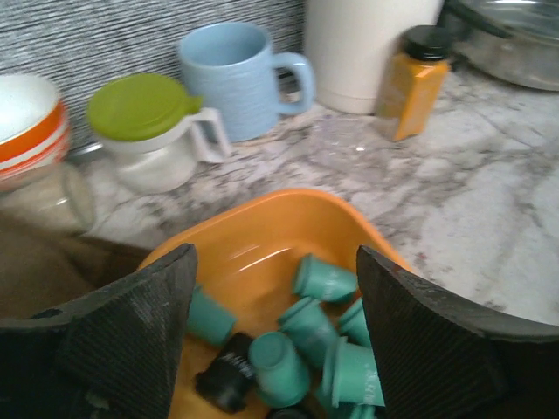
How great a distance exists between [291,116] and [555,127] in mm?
306

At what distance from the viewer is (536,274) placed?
277 mm

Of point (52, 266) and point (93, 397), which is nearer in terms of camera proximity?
point (93, 397)

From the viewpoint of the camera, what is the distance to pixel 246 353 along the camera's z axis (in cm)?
21.3

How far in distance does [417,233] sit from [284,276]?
5.04 inches

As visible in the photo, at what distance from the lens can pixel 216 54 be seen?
363 mm

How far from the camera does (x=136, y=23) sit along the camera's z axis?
13.97 inches

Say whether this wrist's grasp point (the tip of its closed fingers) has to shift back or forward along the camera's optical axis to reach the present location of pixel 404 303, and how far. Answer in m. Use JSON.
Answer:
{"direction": "back", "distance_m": 0.059}

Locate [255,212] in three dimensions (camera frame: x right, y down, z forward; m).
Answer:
(-0.017, 0.001, 0.247)

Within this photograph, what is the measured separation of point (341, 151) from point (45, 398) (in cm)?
32.9

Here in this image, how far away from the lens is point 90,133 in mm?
392

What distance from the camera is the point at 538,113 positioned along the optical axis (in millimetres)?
408

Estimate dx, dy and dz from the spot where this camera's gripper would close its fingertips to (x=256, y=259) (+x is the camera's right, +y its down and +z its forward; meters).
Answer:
(-0.012, 0.022, 0.129)

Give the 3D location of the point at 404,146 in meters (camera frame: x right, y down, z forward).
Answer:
(0.137, -0.071, 0.372)

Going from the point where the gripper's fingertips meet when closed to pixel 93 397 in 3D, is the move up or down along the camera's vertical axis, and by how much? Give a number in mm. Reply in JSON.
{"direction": "down", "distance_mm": 22}

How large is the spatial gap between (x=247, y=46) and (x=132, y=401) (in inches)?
13.71

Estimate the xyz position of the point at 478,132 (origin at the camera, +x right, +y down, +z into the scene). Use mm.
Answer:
(227, -90, 387)

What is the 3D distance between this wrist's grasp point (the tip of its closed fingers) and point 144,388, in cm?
7.1

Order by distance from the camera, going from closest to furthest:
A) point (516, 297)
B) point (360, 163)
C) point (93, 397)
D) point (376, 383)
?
1. point (93, 397)
2. point (376, 383)
3. point (516, 297)
4. point (360, 163)

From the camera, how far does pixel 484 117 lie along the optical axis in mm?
403

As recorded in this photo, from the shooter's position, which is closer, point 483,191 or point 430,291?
point 430,291

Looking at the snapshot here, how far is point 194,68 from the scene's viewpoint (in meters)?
0.307

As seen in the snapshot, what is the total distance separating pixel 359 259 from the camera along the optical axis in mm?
145

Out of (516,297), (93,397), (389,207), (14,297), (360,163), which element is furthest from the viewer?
(360,163)

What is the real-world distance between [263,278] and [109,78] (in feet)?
0.941

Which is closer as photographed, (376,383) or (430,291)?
(430,291)

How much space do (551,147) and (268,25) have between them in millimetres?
358
